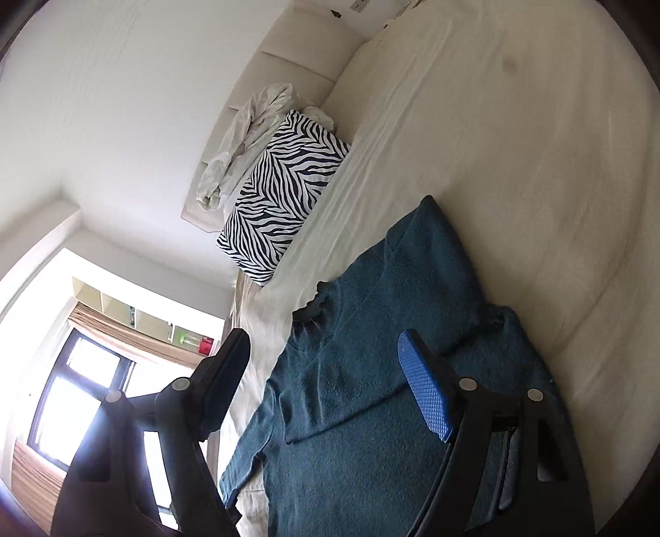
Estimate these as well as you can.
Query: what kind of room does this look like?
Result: a bedroom
Query: Estimate how far from the lens the off-white crumpled cloth at [243, 135] is. Answer in cm. Reply in plain English.
Result: The z-distance from the camera to the off-white crumpled cloth at [243, 135] is 81.4 centimetres.
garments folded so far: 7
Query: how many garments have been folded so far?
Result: 7 garments have been folded so far.
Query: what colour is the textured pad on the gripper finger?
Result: blue
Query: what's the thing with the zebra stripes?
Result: a pillow
Query: Give me the direct distance from the beige headboard at [297, 62] to the black-and-white zebra-striped pillow at [285, 185]. Answer in cm. Reply in plain English.
Result: Straight-line distance, the beige headboard at [297, 62] to the black-and-white zebra-striped pillow at [285, 185]: 135.2 centimetres.
Query: What's farther from the viewpoint: the beige headboard at [297, 62] or point [303, 443]? Reply in plain English.
Result: Of the beige headboard at [297, 62] and point [303, 443], the one with the larger depth is the beige headboard at [297, 62].
